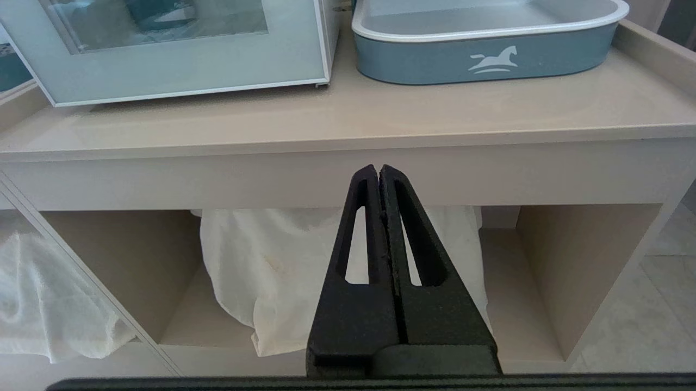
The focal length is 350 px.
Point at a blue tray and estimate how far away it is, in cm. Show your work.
Position in the image: (489, 45)
Edge pixels: (355, 42), (611, 42)
Span in pixels = 611 − 355 = 256 px
Real span ≈ 31.4 cm
Distance from the camera = focal length × real span ÷ span in pixels = 350 × 31.4 ÷ 256 = 42.9 cm
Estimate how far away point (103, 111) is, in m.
0.482
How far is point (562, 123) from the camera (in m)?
0.349
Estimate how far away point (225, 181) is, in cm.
42.2
